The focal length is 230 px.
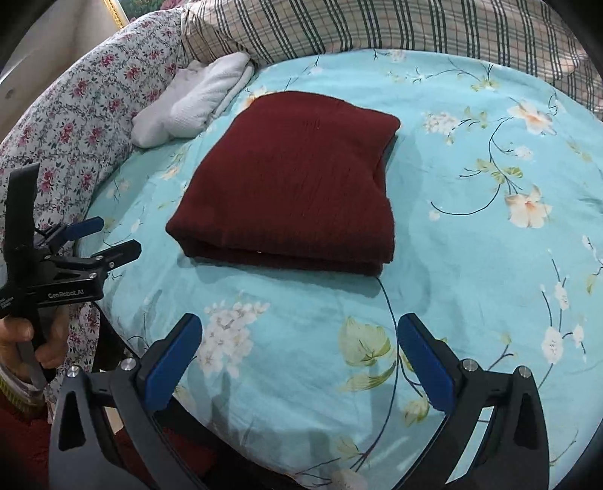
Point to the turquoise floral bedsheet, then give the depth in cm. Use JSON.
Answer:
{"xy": [470, 264], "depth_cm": 15.6}

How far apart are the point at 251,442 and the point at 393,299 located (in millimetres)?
163

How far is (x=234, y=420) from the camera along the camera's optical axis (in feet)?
0.47

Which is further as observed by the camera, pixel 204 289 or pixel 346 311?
pixel 204 289

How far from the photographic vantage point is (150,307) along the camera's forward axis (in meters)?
0.23

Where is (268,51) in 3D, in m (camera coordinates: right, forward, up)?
(-0.085, 0.463, 0.542)

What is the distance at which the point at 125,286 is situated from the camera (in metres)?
0.26

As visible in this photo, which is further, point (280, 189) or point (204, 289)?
point (204, 289)

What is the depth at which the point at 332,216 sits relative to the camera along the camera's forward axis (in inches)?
6.49

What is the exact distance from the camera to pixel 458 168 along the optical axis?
8.72 inches

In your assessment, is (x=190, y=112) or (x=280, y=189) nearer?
(x=280, y=189)

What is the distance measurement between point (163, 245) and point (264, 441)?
10.47 inches

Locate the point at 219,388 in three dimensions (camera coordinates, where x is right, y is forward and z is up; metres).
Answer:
(-0.068, 0.161, -0.120)

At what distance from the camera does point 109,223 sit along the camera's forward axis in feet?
1.24

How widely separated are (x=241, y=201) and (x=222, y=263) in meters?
0.07

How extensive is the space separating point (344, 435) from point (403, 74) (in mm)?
550

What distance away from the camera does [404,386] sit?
0.13 m

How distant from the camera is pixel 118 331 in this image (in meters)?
0.23
